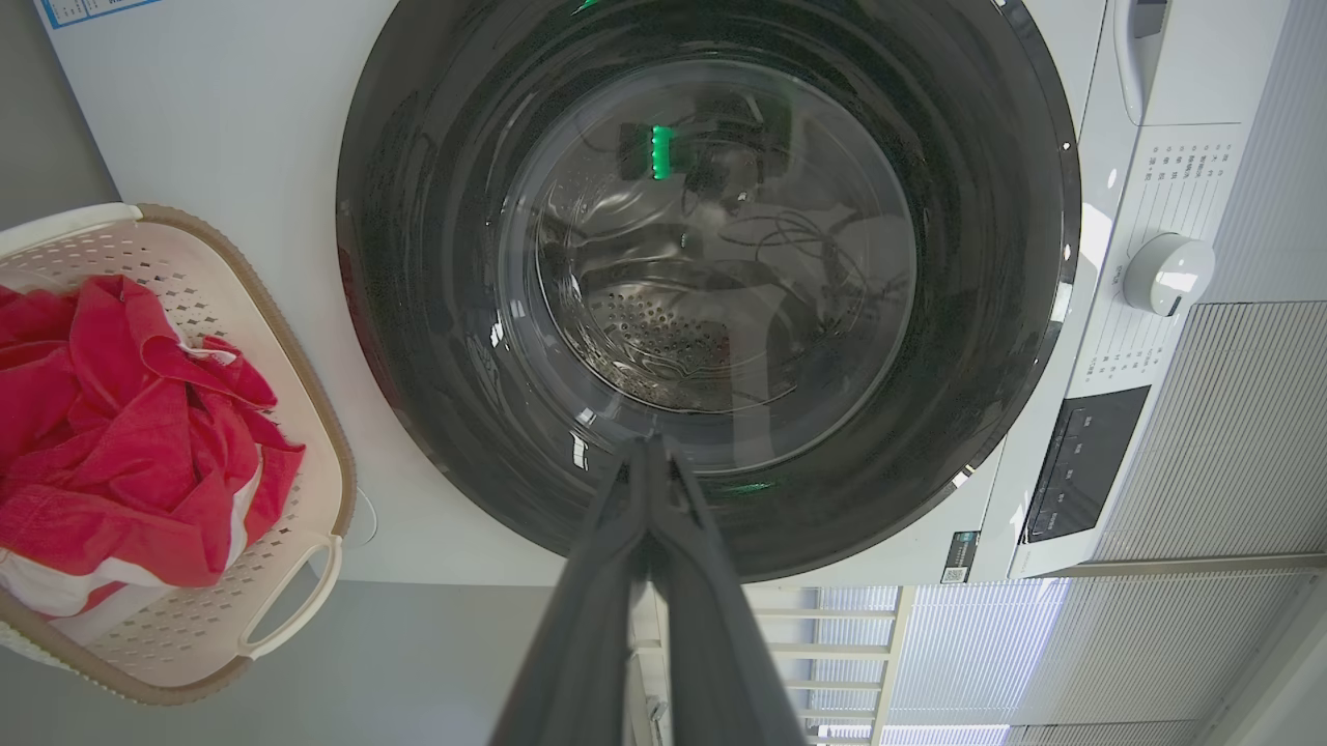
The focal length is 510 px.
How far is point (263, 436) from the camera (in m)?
0.387
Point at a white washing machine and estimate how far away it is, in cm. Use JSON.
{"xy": [956, 117], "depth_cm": 26.4}
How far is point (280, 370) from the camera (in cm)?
37.1
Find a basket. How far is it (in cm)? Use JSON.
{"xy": [177, 651], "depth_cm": 31.0}
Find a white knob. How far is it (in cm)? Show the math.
Position in the image: (1167, 276)
Edges: (1157, 313), (1180, 235)
Span in the image = √((1180 − 1157)² + (313 − 235)²) = 81 px
Physical span ≈ 4.8 cm
Depth = focal length × physical span / span in the image = 510 × 4.8 / 81 = 30.2 cm
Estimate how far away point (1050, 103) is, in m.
0.251
